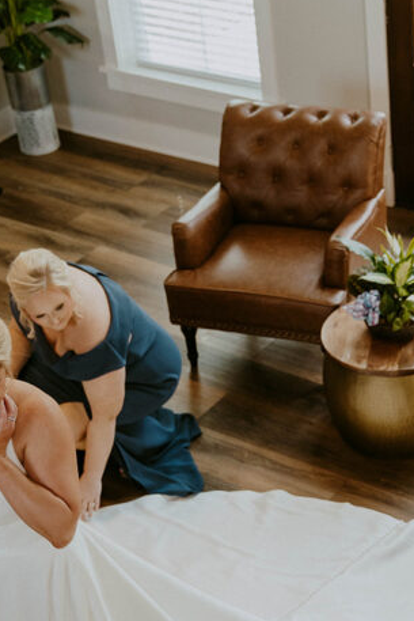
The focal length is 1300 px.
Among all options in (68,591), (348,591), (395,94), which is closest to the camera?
(68,591)

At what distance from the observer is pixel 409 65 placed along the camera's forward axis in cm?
599

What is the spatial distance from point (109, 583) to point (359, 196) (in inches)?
95.1

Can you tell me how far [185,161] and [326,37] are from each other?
122 cm

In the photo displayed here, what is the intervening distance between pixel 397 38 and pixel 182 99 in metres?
1.35

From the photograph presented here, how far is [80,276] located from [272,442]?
3.68ft

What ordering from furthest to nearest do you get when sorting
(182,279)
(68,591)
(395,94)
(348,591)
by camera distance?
(395,94), (182,279), (348,591), (68,591)

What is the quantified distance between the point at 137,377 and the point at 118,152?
9.35 ft

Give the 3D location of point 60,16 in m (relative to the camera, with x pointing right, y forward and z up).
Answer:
(-0.77, 7.10, 1.54)

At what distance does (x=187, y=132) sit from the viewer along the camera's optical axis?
6997mm

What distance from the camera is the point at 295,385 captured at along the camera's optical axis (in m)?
5.26

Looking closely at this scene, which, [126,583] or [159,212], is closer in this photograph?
[126,583]

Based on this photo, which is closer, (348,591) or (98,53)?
(348,591)

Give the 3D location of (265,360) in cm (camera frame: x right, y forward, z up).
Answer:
(24, 544, -21)

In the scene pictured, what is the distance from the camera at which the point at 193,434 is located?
195 inches

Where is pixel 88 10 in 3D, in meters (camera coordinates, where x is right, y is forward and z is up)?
(-0.62, 7.04, 1.56)

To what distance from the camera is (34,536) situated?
127 inches

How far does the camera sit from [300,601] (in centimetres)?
408

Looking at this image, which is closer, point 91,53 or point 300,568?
point 300,568

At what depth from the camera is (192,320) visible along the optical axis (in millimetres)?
5255

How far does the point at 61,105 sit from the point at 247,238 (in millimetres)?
2544

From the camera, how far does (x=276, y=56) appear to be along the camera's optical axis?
637 centimetres

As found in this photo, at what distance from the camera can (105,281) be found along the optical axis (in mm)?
4444
